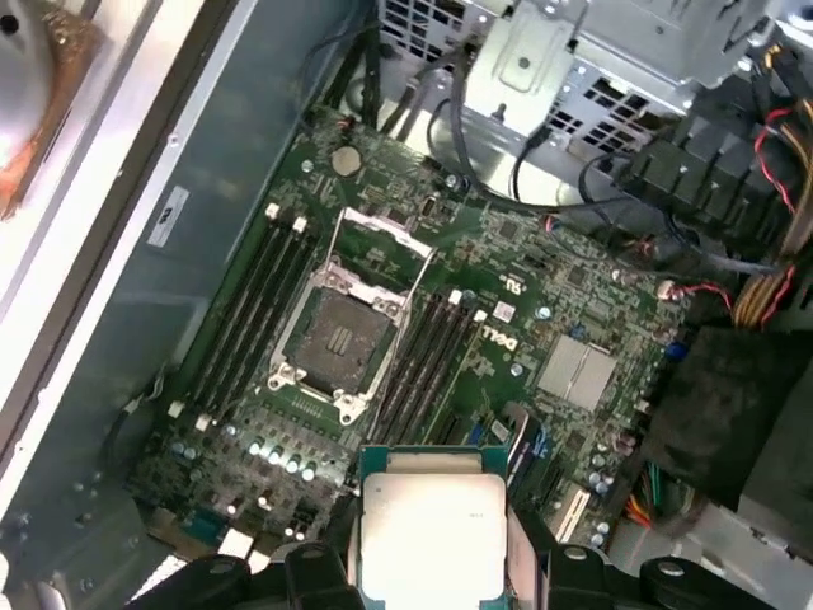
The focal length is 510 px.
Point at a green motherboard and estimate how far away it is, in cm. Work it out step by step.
Pixel: (390, 310)
Edge pixels: (216, 298), (599, 495)
Size in the image = sqrt((599 - 216)^2 + (495 - 298)^2) = 431 px
Physical size ≈ 30.4 cm
Depth = focal length * physical size / size in the image = 510 * 30.4 / 431 = 36.0 cm
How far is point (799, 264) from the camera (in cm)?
27.7
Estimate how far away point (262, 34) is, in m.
0.23
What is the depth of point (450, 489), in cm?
14.8
